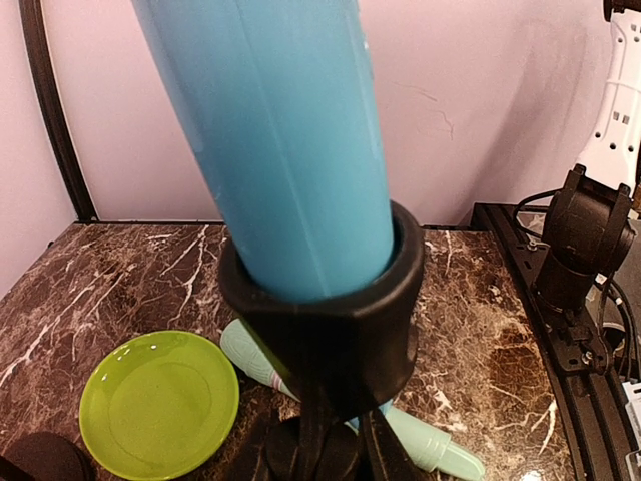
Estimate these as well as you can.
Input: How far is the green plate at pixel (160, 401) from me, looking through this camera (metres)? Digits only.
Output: 0.257
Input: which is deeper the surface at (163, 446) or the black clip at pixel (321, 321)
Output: surface at (163, 446)
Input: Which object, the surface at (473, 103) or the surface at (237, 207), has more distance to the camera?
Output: surface at (473, 103)
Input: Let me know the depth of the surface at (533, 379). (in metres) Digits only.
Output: 0.252
